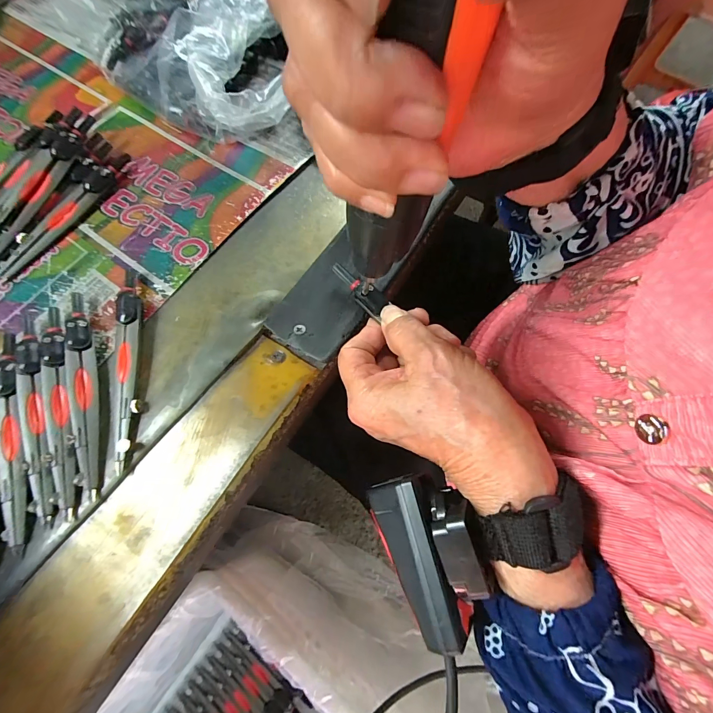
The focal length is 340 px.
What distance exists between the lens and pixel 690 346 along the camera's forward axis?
5.11 inches

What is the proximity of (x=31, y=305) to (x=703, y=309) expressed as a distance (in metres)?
0.369

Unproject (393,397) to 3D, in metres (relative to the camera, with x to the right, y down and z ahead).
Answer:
(0.018, 0.020, 0.165)

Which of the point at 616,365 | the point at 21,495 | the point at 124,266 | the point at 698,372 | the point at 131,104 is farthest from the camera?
the point at 131,104

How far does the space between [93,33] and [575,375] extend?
1.661 feet

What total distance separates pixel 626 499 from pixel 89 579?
0.253 meters

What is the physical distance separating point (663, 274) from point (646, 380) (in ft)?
0.153

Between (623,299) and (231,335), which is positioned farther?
(231,335)

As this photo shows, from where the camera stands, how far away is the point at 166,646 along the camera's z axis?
269 mm

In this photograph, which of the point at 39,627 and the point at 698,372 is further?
the point at 39,627

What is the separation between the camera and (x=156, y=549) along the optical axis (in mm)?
178

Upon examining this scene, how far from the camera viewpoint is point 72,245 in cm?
25.1

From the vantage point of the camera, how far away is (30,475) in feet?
0.612

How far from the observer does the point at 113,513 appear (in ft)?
0.608

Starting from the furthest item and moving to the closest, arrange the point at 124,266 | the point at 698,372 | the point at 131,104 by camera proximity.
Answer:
the point at 131,104, the point at 124,266, the point at 698,372

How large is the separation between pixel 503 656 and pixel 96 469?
217 millimetres

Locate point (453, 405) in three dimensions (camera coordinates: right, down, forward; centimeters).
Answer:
(4.2, 2.1, 14.8)

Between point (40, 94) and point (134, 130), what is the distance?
110 millimetres

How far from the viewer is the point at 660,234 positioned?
16.4cm

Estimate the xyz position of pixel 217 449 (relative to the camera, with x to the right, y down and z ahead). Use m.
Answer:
(-0.078, 0.052, 0.193)

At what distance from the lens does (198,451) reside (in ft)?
0.636

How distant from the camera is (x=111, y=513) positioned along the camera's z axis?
185mm

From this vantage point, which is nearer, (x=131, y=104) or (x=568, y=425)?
(x=568, y=425)
